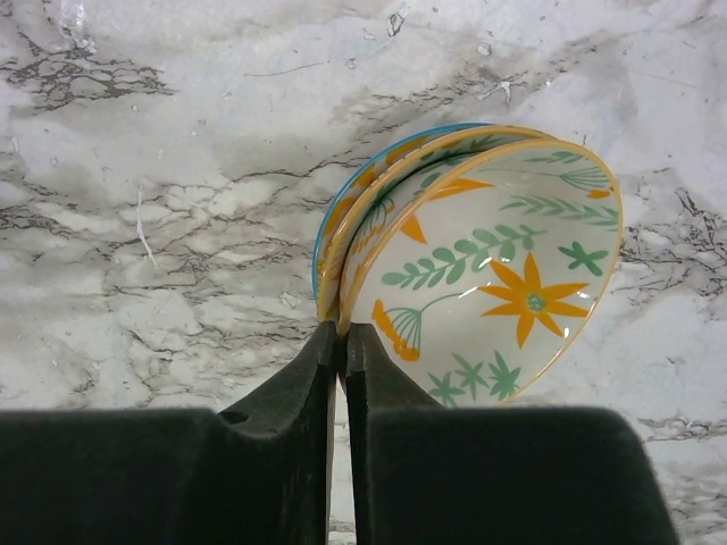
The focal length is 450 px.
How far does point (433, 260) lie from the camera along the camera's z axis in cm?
18.6

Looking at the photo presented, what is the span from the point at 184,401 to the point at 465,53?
0.808 ft

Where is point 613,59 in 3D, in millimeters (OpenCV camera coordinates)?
(114, -99, 203)

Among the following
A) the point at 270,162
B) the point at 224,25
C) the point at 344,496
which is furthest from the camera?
the point at 344,496

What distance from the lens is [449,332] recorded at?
191 mm

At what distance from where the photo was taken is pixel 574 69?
0.669 feet

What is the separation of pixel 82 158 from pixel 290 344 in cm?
14.0

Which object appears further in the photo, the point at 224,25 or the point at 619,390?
the point at 619,390

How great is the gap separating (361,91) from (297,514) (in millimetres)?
181

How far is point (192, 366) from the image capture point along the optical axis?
0.262 metres

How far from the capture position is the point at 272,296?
0.804 feet

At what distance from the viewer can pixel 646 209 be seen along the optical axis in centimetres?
23.6

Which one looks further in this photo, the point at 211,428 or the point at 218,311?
the point at 218,311

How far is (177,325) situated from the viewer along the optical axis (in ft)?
0.818

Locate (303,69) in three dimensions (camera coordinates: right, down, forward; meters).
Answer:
(-0.027, -0.091, 0.198)

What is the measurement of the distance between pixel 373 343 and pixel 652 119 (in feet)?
0.631

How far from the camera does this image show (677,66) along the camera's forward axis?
20.6cm

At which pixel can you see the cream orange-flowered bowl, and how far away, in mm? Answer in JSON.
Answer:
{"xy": [500, 284], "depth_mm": 193}
